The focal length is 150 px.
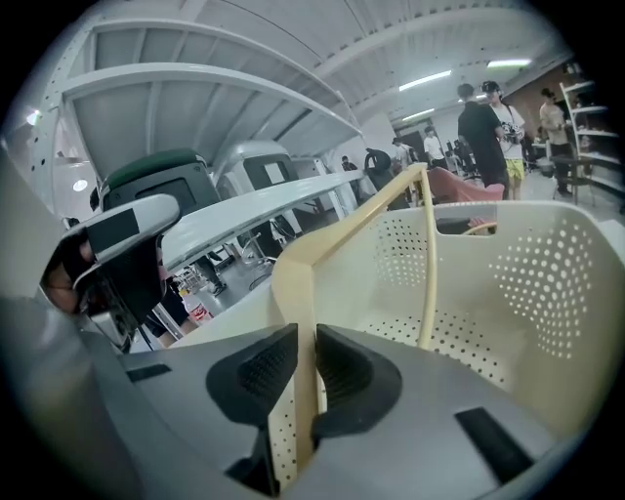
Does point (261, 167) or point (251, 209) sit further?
point (261, 167)

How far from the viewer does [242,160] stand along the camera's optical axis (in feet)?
1.362

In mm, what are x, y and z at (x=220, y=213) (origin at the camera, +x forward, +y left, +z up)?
(214, 143, 63)

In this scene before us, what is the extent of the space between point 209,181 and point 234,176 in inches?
5.12

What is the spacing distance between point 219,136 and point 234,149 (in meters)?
0.248

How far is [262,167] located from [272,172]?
4.6cm

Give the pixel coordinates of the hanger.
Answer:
(342, 229)

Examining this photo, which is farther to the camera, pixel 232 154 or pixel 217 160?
pixel 217 160

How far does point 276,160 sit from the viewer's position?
513 mm

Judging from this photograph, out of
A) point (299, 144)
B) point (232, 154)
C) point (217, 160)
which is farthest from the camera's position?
point (299, 144)

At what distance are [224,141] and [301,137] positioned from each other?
0.553m

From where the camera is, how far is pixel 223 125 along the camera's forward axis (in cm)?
45.3

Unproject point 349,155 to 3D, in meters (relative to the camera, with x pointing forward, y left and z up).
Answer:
(4.355, -1.353, 3.259)

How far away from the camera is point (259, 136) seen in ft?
2.229

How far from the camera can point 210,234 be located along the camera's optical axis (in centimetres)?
20.0

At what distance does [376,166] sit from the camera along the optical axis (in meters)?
0.797

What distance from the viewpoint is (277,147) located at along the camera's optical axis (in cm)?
52.3

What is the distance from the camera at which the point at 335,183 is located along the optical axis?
52.4 cm
